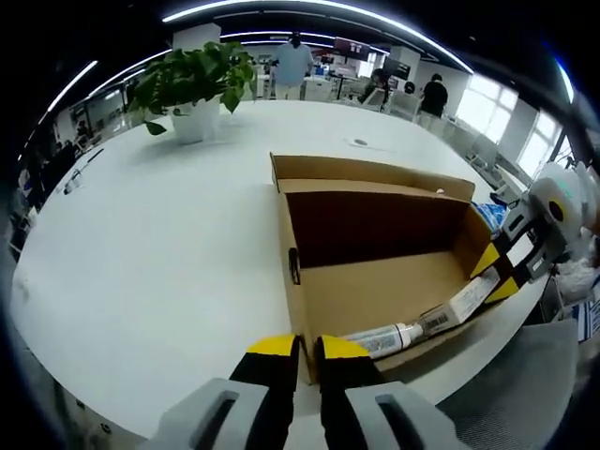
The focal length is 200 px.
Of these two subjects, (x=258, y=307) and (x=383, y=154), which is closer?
(x=258, y=307)

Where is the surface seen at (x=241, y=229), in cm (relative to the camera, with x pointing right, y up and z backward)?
(-9.3, 2.1, -25.8)

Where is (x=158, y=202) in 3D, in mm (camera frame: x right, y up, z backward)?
(-271, 77, -274)

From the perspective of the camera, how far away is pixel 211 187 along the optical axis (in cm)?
30.7

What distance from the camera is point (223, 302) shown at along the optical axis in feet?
0.633

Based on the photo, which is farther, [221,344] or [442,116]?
[442,116]

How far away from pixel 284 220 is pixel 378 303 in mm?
142

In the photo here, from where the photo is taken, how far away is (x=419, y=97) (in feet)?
6.910

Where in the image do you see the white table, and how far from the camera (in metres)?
(159, 245), 0.223 metres

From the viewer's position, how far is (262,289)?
21.0 centimetres

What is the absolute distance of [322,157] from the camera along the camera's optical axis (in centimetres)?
30.9

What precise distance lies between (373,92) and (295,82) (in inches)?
40.94

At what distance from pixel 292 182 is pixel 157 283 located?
0.246 metres

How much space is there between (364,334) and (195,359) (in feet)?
0.550

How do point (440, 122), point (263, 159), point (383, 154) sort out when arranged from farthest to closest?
point (440, 122)
point (383, 154)
point (263, 159)

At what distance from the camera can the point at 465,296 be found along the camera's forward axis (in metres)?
0.151

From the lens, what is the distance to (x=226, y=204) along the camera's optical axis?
28.5 centimetres

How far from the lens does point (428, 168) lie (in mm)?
497
